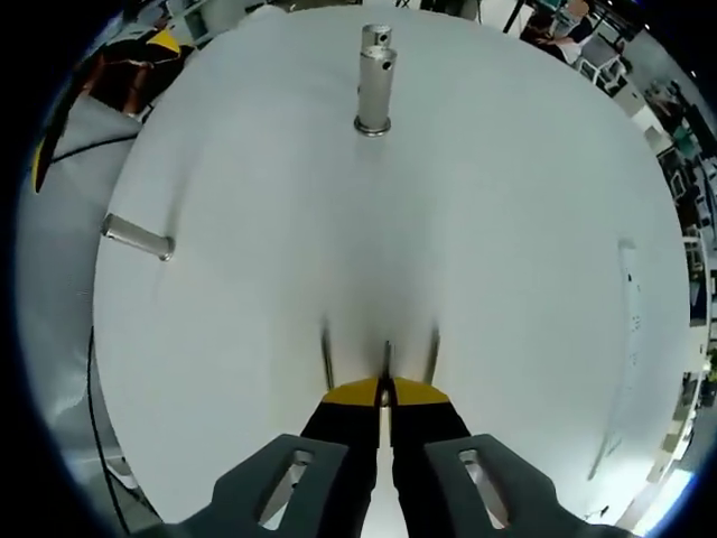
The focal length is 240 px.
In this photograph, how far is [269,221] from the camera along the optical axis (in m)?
0.133

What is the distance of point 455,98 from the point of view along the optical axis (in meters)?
0.160

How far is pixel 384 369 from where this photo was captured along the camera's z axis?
0.123 metres

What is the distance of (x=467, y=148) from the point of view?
15.0 cm

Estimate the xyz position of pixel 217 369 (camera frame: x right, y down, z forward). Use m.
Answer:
(-0.096, 0.058, 0.117)

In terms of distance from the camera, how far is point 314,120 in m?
0.147

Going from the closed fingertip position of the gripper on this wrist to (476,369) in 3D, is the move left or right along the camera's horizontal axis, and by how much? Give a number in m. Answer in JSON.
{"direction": "right", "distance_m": 0.058}

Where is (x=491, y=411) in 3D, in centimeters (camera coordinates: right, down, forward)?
(7.6, 8.8, 12.1)

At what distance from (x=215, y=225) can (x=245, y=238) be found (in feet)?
0.092

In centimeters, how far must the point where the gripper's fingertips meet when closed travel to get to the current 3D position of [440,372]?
3.6

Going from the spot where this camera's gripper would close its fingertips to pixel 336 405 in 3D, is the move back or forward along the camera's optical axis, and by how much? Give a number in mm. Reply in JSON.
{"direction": "back", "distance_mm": 43}

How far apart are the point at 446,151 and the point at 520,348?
0.469 ft

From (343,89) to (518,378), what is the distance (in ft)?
0.842

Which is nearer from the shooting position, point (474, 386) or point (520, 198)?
point (474, 386)

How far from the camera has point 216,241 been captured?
0.130 m

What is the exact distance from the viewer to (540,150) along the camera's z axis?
15.7 centimetres

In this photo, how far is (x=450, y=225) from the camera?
0.138m

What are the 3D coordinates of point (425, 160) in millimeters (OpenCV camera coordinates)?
(35, -77, 145)

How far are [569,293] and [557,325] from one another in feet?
0.095

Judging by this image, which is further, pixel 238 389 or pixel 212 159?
pixel 212 159

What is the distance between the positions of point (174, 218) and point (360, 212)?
144 mm

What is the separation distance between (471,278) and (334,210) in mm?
91

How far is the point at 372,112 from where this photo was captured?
5.05 inches

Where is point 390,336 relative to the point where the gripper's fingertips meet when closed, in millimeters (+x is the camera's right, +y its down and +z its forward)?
(6, -28, 1)

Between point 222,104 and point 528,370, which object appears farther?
point 222,104
